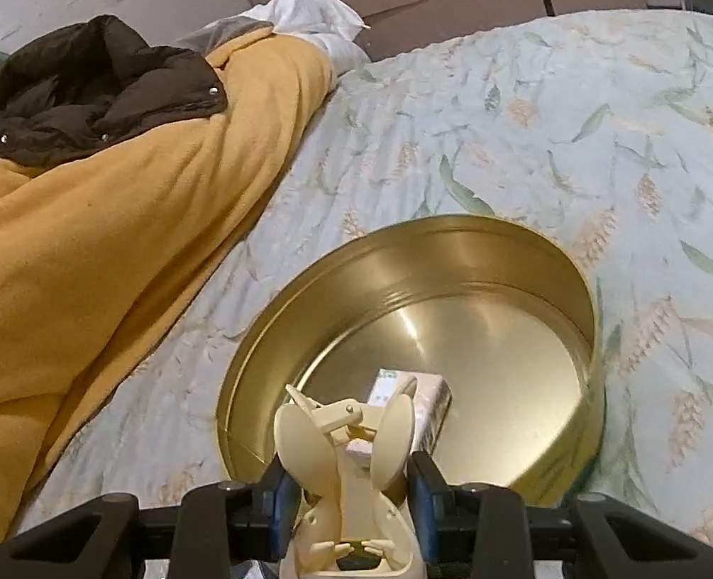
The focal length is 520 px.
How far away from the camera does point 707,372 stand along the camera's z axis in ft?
0.96

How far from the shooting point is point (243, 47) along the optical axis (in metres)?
0.81

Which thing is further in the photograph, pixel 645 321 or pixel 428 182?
pixel 428 182

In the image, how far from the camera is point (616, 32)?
0.67 m

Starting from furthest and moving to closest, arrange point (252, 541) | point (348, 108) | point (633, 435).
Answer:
point (348, 108) > point (633, 435) > point (252, 541)

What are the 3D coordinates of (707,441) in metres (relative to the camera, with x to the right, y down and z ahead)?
(0.216, 0.088, 0.263)

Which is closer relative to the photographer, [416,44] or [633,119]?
[633,119]

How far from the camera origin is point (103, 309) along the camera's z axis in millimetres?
540

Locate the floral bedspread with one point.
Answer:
(712, 203)

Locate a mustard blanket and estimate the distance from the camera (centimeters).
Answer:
(2, 309), 44.5 centimeters

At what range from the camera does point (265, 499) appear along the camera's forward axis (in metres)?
0.10

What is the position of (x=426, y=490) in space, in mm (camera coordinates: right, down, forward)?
(14, 41, 103)

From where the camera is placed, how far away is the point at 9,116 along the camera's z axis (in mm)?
671

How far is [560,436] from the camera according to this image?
0.784 ft

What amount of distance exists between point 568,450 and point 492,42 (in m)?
0.74

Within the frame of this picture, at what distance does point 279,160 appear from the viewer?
69.1 cm

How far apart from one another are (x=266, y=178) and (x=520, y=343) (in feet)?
1.37

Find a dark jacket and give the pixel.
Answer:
(73, 90)

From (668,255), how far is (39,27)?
1.54m

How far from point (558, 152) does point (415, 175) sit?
0.16m
